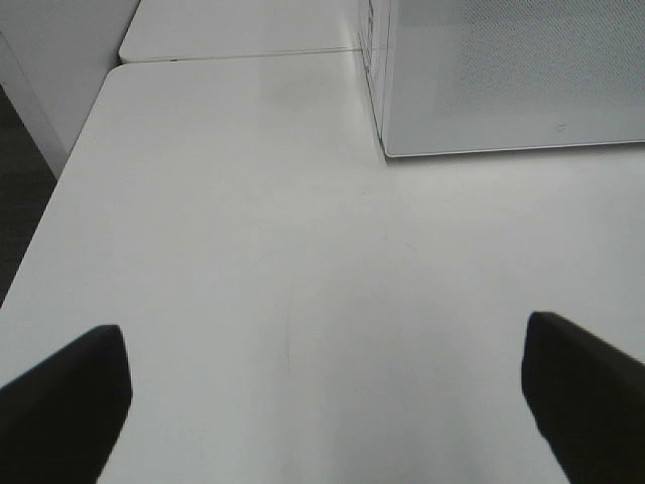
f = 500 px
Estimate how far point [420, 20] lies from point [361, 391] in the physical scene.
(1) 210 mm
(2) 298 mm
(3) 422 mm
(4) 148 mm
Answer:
2
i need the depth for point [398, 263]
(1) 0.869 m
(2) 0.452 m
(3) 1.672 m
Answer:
2
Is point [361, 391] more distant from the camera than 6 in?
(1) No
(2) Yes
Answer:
2
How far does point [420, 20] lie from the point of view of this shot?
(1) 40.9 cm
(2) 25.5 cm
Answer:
1
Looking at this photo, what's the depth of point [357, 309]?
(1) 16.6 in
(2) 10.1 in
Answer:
1
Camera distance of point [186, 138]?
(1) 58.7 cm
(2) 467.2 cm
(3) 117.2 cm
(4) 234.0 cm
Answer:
1
